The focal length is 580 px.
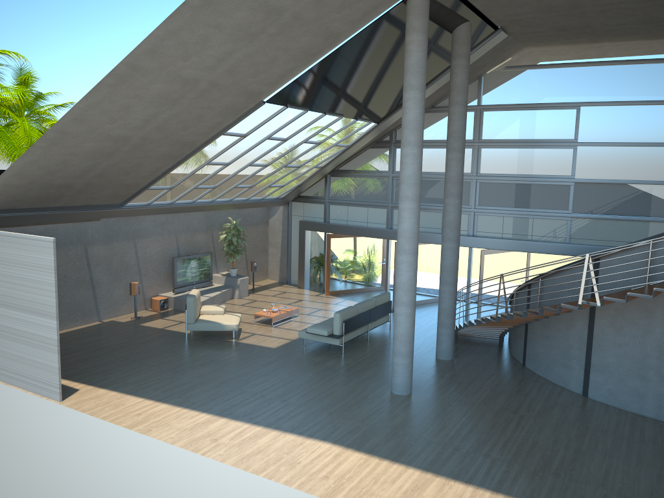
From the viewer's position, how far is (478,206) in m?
15.6

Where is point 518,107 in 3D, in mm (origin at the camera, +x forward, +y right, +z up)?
(14807, 4800, 3632)

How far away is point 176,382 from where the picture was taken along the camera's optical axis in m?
10.6

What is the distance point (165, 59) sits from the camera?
27.5 ft

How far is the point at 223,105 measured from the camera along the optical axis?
34.8ft

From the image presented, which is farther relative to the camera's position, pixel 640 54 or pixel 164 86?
pixel 640 54

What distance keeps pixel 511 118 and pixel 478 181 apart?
1.82 m

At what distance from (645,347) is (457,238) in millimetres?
3998

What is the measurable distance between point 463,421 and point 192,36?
23.5 ft

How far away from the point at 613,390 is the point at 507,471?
3431 mm

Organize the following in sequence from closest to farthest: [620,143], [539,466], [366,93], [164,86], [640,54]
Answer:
[539,466] < [164,86] < [366,93] < [620,143] < [640,54]

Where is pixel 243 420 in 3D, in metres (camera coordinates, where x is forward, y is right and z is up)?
(9.10, -1.40, -2.71)

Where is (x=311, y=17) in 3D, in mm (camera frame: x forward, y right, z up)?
(8904, -316, 3580)

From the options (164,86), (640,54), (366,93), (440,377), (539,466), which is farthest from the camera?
(640,54)

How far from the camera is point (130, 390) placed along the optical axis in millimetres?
10215

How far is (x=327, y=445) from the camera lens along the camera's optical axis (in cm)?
833

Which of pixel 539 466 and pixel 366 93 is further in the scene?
pixel 366 93

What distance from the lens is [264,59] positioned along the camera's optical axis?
9.59 m

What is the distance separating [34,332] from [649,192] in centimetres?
1358

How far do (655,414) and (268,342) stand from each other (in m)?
7.78

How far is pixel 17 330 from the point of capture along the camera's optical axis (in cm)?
1002

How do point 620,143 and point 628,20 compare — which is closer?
point 628,20

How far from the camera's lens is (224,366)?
11.5 meters
